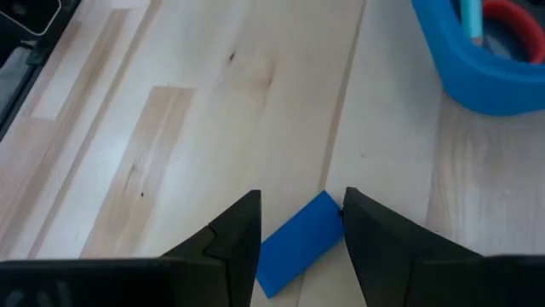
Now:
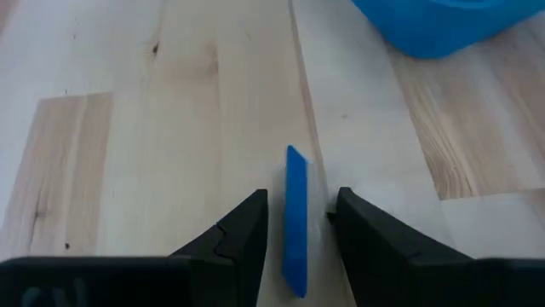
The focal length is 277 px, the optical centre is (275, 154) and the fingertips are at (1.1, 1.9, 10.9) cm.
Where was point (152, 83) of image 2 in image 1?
[223, 87]
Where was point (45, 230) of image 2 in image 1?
[134, 180]
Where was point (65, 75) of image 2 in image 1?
[171, 68]
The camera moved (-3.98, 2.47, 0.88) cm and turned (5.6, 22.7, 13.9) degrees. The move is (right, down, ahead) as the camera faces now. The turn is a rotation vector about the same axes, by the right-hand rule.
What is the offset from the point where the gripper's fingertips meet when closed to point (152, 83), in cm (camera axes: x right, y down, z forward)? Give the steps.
Same point in image 1: (223, 87)
Lens distortion: small
Without the rotation = (223, 87) rotated by (-5.6, -22.7, -13.9) degrees = (81, 137)
Shift in x = 81 − 152 = -71 px
Pixels from centre = 81 − 275 = -194 px
Depth = (focal length × move right − pixels from centre × move ahead) / shift = (277 × (-3.98) − (-194) × 0.88) / (-71) = (-1102.46 − (-170.72)) / (-71) = -931.74 / (-71) = 13.1 cm
Right of the camera = (x − centre x) × depth / focal length = (152 − 275) × 13.1 / 277 = -5.8 cm
Down from the camera = (y − centre y) × depth / focal length = (83 − 154) × 13.1 / 277 = -3.4 cm
Offset = (right, down, depth) − fingertips = (-5.8, -3.4, 13.1) − (1.1, 1.9, 10.9) = (-6.9, -5.3, 2.2) cm
Between the fingers? no
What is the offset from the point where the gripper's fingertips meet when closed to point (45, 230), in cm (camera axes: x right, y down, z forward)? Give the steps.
Same point in image 1: (134, 180)
Lens distortion: small
Without the rotation = (134, 180) rotated by (-5.6, -22.7, -13.9) degrees = (-36, 286)
Shift in x = -36 − 45 = -81 px
Pixels from centre = -36 − 275 = -311 px
Depth = (focal length × move right − pixels from centre × move ahead) / shift = (277 × (-3.98) − (-311) × 0.88) / (-81) = (-1102.46 − (-273.68)) / (-81) = -828.78 / (-81) = 10.2 cm
Right of the camera = (x − centre x) × depth / focal length = (45 − 275) × 10.2 / 277 = -8.5 cm
Down from the camera = (y − centre y) × depth / focal length = (230 − 154) × 10.2 / 277 = 2.8 cm
Offset = (right, down, depth) − fingertips = (-8.5, 2.8, 10.2) − (1.1, 1.9, 10.9) = (-9.6, 0.9, -0.7) cm
Between the fingers? no
